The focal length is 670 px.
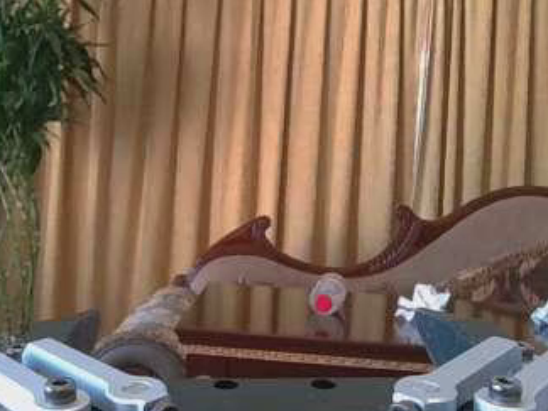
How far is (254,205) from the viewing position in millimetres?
3236

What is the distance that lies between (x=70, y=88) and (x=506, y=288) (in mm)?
2127

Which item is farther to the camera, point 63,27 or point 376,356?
point 63,27

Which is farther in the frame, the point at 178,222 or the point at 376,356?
the point at 178,222

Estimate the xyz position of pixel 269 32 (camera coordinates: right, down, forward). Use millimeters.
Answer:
(-24, -840, 3199)

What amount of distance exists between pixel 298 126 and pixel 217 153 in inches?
16.32

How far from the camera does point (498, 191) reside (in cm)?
271.6

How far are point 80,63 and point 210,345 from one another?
177.6cm

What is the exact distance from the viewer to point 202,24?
3.200m

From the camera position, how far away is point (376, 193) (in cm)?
320.9

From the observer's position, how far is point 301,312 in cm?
128.0

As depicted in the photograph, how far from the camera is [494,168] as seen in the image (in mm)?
3272

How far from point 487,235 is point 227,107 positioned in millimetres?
1337

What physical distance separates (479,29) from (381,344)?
2.521 metres

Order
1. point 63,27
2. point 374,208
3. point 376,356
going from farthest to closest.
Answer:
point 374,208 → point 63,27 → point 376,356

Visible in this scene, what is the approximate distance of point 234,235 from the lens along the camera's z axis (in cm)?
269.4

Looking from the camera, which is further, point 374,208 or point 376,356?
point 374,208

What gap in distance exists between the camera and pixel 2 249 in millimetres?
2556

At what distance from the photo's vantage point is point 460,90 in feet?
10.674

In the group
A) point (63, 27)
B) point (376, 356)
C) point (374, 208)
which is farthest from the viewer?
point (374, 208)

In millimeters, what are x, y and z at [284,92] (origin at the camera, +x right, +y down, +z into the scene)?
(49, -552, 3219)

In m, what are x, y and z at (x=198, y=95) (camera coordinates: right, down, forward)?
(-0.371, -0.539, 3.218)

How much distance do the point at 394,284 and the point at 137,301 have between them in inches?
51.34
